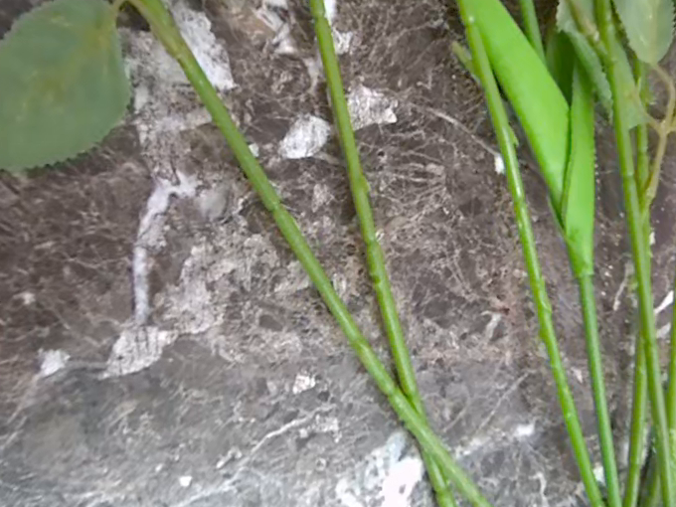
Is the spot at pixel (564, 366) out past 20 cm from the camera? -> Yep
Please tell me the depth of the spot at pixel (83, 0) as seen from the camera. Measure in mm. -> 177 mm
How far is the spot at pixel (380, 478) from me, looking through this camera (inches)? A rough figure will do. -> 9 in
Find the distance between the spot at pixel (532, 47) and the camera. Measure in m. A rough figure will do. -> 0.23 m
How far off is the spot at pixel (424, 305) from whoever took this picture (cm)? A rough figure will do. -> 23 cm
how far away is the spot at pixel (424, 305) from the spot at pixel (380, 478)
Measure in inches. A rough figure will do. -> 2 in
